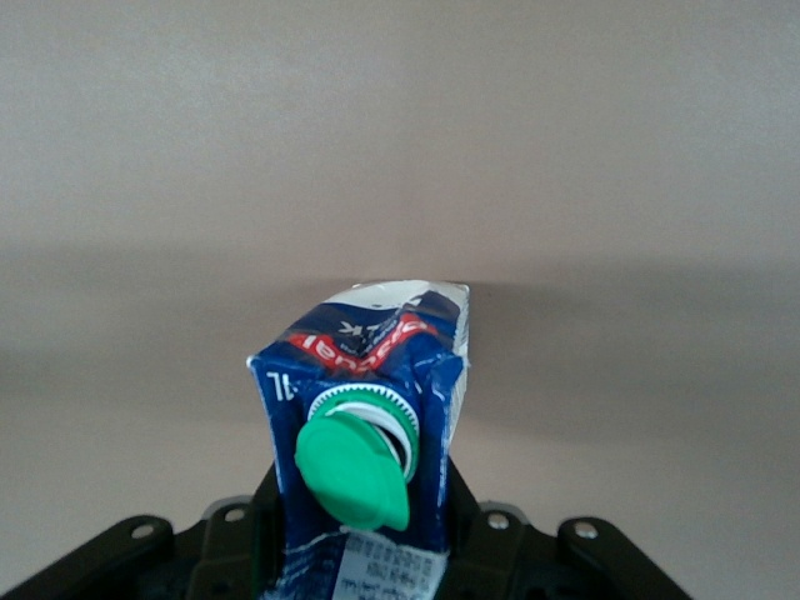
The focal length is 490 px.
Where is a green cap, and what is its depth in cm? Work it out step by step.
Position in the image: (348, 468)
Endpoints: (317, 417), (384, 525)
Size in the image = √((384 − 317)² + (525 − 417)²) = 127 px
Real size ≈ 3.1 cm
Depth = focal length × real size ÷ size in the image = 490 × 3.1 ÷ 127 = 12.0 cm
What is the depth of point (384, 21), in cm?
27.2
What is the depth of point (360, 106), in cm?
28.6
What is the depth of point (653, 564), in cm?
9.8
